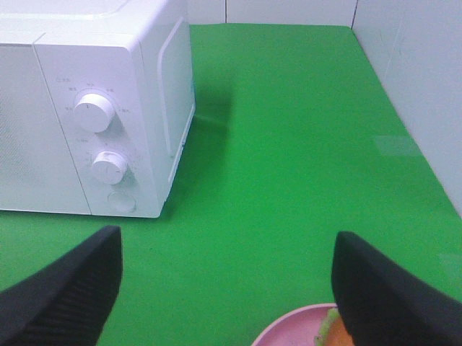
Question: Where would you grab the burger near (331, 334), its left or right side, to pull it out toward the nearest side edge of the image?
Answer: right

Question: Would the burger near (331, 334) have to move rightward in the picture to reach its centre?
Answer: no

